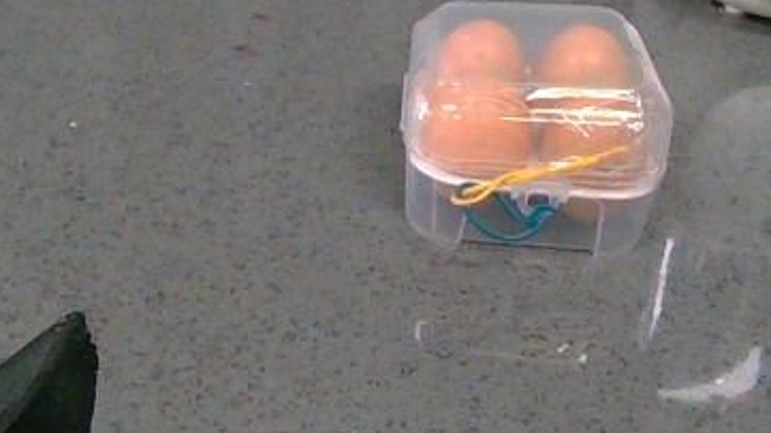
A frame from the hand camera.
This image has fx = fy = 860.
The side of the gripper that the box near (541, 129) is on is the right.
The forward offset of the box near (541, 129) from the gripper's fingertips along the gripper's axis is 19.5 centimetres.
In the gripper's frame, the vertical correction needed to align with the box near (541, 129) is 7.2 centimetres down.
